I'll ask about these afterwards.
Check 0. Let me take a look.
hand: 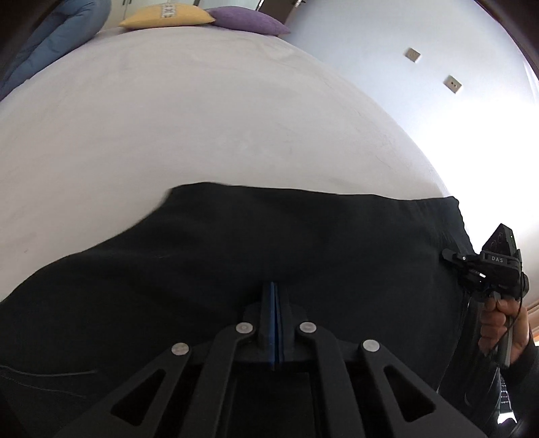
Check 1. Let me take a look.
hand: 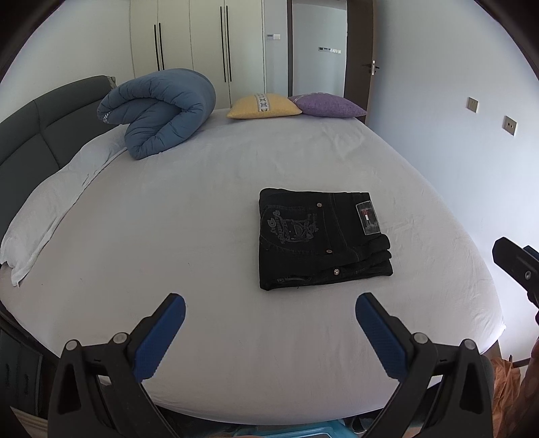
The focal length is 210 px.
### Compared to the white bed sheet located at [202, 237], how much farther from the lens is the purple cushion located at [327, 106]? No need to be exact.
610 mm.

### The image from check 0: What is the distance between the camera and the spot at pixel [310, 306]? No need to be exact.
115 mm.

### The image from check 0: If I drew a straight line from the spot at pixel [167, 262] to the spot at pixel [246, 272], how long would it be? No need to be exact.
44 mm.

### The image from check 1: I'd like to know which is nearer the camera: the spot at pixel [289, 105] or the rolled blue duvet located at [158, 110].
The rolled blue duvet located at [158, 110].

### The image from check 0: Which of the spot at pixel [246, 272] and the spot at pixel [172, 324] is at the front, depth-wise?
The spot at pixel [172, 324].

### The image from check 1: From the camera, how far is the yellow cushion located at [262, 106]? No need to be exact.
1174 mm.

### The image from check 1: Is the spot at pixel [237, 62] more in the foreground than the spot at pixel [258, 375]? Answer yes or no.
No.

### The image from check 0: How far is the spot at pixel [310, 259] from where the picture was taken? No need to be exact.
129 mm.

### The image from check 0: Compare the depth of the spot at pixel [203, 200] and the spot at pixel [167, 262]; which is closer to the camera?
The spot at pixel [167, 262].

